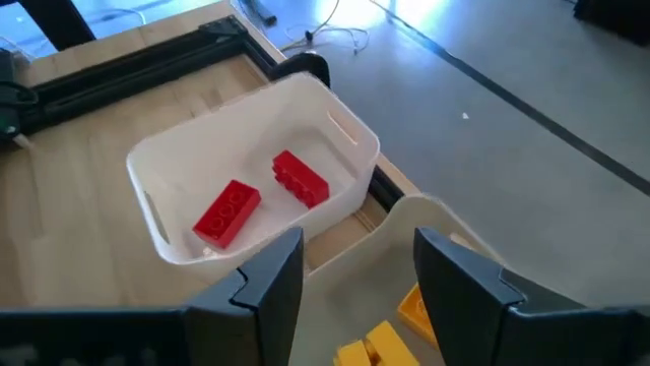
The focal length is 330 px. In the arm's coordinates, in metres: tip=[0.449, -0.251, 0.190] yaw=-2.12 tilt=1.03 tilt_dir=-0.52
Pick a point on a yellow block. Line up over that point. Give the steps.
Yellow block: pixel (396, 351)
Where the gripper would land: (356, 349)
Gap right in the picture ~ 0.028 m
Gap up in the picture ~ -0.002 m
Picture right, in the arm's axes = (cos(yaw), sin(yaw)) = (cos(-2.12), sin(-2.12)) = (-0.522, -0.853)
Picture up, in the arm's axes = (-sin(yaw), cos(yaw)) = (0.853, -0.522)
Move = gap right * picture right + gap up * picture up = 0.028 * (-0.522, -0.853) + (-0.002) * (0.853, -0.522) = (-0.016, -0.023) m
Target = tip + move = (0.449, -0.251) + (-0.016, -0.023) = (0.433, -0.274) m
Distance to move = sqrt((-0.016)**2 + (-0.023)**2) = 0.028 m
Lined up before moving (within 0.02 m)? 0.028 >= 0.02, so no
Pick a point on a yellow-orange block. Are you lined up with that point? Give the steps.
Yellow-orange block: pixel (411, 310)
Where the gripper would land: (356, 349)
Gap right in the picture ~ 0.045 m
Gap up in the picture ~ 0.031 m
Picture right, in the arm's axes = (cos(yaw), sin(yaw)) = (cos(-2.12), sin(-2.12)) = (-0.522, -0.853)
Picture up, in the arm's axes = (-sin(yaw), cos(yaw)) = (0.853, -0.522)
Move = gap right * picture right + gap up * picture up = 0.045 * (-0.522, -0.853) + 0.031 * (0.853, -0.522) = (0.003, -0.055) m
Target = tip + move = (0.449, -0.251) + (0.003, -0.055) = (0.452, -0.306) m
Distance to move = sqrt(0.003**2 + (-0.055)**2) = 0.055 m
Lined up (within 0.02 m)? 0.055 >= 0.02, so no
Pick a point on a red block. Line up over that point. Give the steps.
Red block: pixel (226, 215)
Where the gripper would land: (356, 349)
Gap right in the picture ~ -0.117 m
Gap up in the picture ~ 0.119 m
Picture right, in the arm's axes = (cos(yaw), sin(yaw)) = (cos(-2.12), sin(-2.12)) = (-0.522, -0.853)
Picture up, in the arm's axes = (-sin(yaw), cos(yaw)) = (0.853, -0.522)
Move = gap right * picture right + gap up * picture up = -0.117 * (-0.522, -0.853) + 0.119 * (0.853, -0.522) = (0.163, 0.038) m
Target = tip + move = (0.449, -0.251) + (0.163, 0.038) = (0.612, -0.213) m
Distance to move = sqrt(0.163**2 + 0.038**2) = 0.167 m
Lined up before moving (within 0.02 m)? 0.167 >= 0.02, so no
